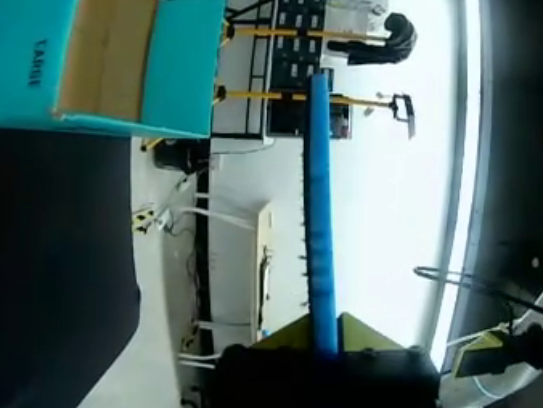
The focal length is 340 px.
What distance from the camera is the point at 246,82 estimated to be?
2.99 meters

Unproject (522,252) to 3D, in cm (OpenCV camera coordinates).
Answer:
(240.8, 51.4, 259.9)

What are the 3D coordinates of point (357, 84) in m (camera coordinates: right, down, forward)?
(0.755, -1.087, 2.850)

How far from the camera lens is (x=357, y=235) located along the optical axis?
3.04 meters

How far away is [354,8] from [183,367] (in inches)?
149.16

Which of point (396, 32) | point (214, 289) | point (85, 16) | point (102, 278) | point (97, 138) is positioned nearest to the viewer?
point (85, 16)

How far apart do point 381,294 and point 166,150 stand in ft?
7.72

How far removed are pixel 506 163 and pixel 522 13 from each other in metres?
1.62

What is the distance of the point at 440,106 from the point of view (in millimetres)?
2817

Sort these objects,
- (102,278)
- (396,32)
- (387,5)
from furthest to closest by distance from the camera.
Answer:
1. (387,5)
2. (396,32)
3. (102,278)

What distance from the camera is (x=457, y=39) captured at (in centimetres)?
273.2

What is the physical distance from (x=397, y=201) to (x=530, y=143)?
1464 mm

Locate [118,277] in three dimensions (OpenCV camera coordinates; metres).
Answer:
(-0.291, 0.136, 0.578)

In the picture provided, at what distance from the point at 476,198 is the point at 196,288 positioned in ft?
9.36

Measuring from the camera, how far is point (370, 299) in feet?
10.24

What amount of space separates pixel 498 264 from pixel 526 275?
0.32 m

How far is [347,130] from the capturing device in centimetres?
266.2

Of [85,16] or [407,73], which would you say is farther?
[407,73]

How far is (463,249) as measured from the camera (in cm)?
267.8

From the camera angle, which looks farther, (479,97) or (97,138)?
(479,97)

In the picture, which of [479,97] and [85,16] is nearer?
[85,16]

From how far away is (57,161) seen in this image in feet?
1.29

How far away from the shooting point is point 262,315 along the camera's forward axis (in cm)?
290.3
